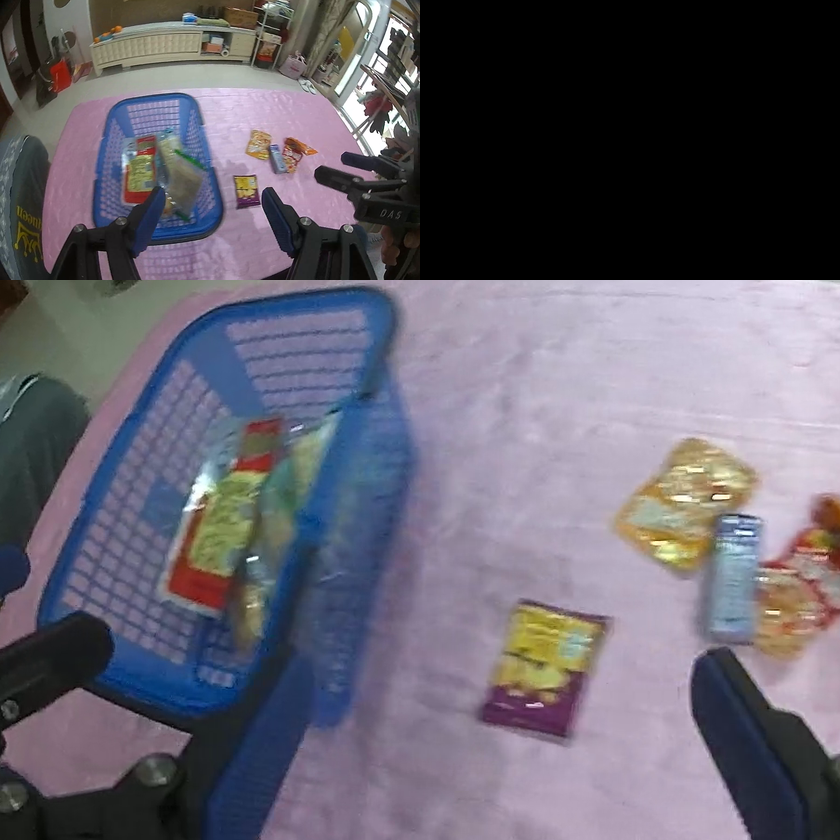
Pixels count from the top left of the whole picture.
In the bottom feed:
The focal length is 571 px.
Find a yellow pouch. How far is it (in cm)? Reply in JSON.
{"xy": [687, 497], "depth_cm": 34.3}
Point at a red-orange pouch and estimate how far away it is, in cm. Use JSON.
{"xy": [825, 576], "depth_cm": 29.5}
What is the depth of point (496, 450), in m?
0.388
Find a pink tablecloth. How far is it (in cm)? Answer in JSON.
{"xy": [779, 391], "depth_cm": 37.7}
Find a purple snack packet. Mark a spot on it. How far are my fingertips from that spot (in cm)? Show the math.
Where the fingertips would meet: at (506, 657), depth ≈ 12.9 cm
Purple snack packet: at (543, 670), depth ≈ 29.6 cm
Ahead = object depth - fingertip depth = 29.6 - 12.9 = 16.7 cm
Right of the fingertips ≈ 2.1 cm
Down from the fingertips ≈ 5.5 cm
Distance = √(ahead² + right² + down²) = √(16.7² + 2.1² + 5.5²) = 17.7 cm
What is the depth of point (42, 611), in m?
0.230
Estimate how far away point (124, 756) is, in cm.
30.2
